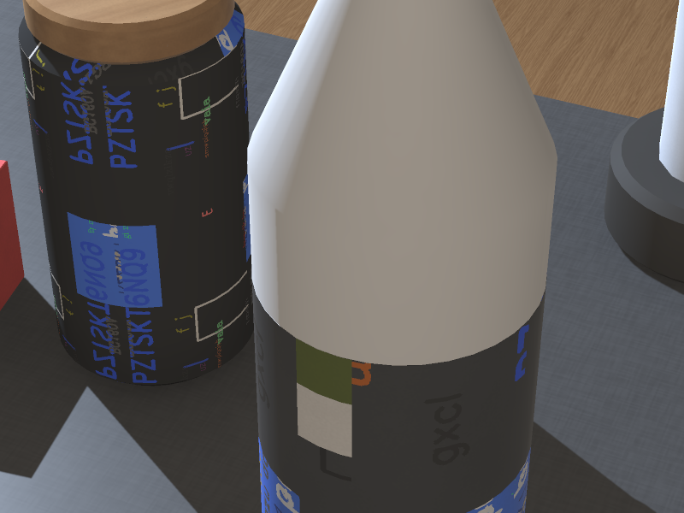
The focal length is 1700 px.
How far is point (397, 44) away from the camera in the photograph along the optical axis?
0.376 meters

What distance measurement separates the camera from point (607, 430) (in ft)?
1.994

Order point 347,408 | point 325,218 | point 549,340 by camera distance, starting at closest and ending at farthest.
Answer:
point 325,218 < point 347,408 < point 549,340

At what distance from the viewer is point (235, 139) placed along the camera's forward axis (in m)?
0.578

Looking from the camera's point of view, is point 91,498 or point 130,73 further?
point 91,498

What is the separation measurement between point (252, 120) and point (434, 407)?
14.36 inches

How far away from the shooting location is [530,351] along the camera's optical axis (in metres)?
0.433

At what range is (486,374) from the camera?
421mm

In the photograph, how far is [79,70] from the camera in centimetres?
54.2

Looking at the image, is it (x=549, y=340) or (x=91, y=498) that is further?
(x=549, y=340)

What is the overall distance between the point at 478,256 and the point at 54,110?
0.685 feet

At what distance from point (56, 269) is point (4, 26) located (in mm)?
259

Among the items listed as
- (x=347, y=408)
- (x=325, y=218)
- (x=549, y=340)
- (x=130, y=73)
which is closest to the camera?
(x=325, y=218)

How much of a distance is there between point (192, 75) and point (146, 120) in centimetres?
2.1

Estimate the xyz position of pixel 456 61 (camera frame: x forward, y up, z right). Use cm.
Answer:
(38.0, 4.4, 2.6)

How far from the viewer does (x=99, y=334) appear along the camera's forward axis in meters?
0.608

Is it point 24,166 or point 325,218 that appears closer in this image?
point 325,218

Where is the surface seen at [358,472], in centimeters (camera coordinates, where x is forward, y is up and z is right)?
(43.5, -5.5, 0.4)

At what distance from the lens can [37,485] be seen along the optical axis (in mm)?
587

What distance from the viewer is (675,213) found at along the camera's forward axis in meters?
0.655

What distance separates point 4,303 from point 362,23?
1.059 feet

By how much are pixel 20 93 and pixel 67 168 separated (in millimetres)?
228

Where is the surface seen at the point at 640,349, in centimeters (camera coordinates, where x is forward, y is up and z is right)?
(64.2, -3.5, 11.3)
